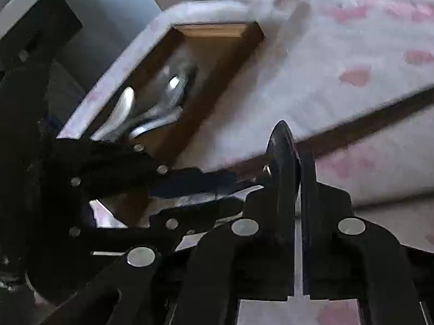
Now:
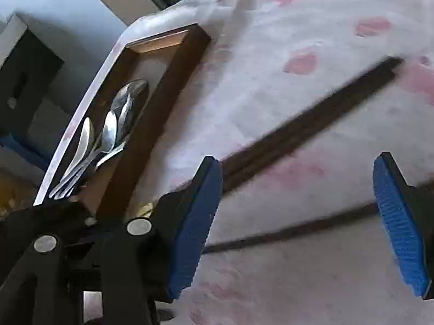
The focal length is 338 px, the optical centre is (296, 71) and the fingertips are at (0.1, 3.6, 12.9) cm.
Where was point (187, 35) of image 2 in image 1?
[245, 30]
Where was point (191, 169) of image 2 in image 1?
[245, 149]
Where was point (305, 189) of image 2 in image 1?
[355, 178]
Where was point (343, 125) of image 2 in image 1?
[391, 132]
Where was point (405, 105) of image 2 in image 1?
out of view
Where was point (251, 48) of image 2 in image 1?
[307, 54]
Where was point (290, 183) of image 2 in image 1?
[343, 171]
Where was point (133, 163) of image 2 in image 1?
[182, 135]
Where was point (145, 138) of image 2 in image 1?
[196, 114]
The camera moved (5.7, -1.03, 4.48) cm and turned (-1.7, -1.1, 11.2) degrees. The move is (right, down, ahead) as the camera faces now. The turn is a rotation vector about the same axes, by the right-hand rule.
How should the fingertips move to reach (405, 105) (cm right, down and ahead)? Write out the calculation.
Match in image 1: out of view, so can't triangulate
Depth ≈ 19.7 cm
Right of the camera ≈ 6.6 cm
Down from the camera ≈ 2.1 cm
From the fingertips = (right, down, depth) − fingertips = (6.6, 2.1, 19.7) − (0.1, 3.6, 12.9) = (6.5, -1.5, 6.8) cm
Between the fingers? no
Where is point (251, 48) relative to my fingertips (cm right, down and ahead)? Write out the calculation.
Match in image 1: (307, 54)
Lens distortion: small
Corrected for the turn = (307, 54) rotated by (1.7, 1.1, -11.2) degrees = (309, 42)
Parallax in x = 309 − 251 = 58 px
Pixels from centre = 309 − 296 = 13 px
Depth = (focal length × move right − pixels from centre × move ahead) ÷ parallax = (338 × 5.7 − 13 × 4.48) ÷ 58 = (1926.6 − 58.24) ÷ 58 = 1868.36 ÷ 58 = 32.2 cm
Right of the camera = (x − centre x) × depth ÷ focal length = (251 − 296) × 32.2 ÷ 338 = -4.3 cm
Down from the camera = (y − centre y) × depth ÷ focal length = (48 − 71) × 32.2 ÷ 338 = -2.2 cm
From the fingertips = (right, down, depth) − fingertips = (-4.3, -2.2, 32.2) − (0.1, 3.6, 12.9) = (-4.4, -5.8, 19.3) cm
Between the fingers? no
